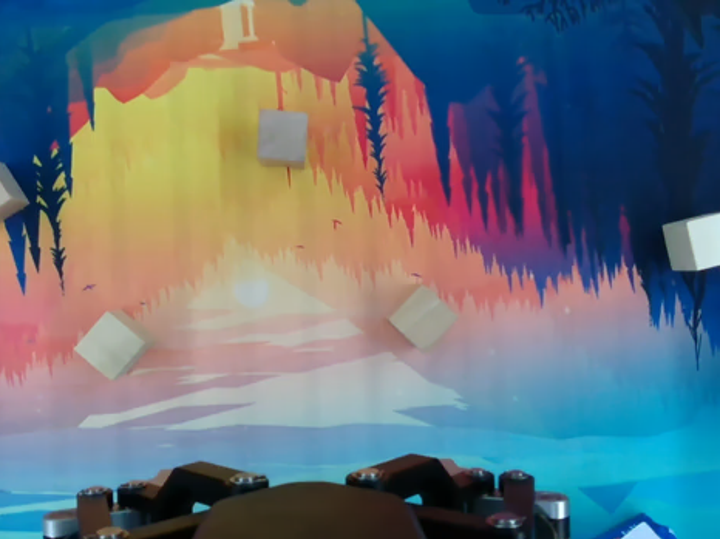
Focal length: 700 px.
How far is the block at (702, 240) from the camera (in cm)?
43.1
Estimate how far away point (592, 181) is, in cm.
44.9
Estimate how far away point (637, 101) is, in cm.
44.7
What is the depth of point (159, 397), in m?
0.45
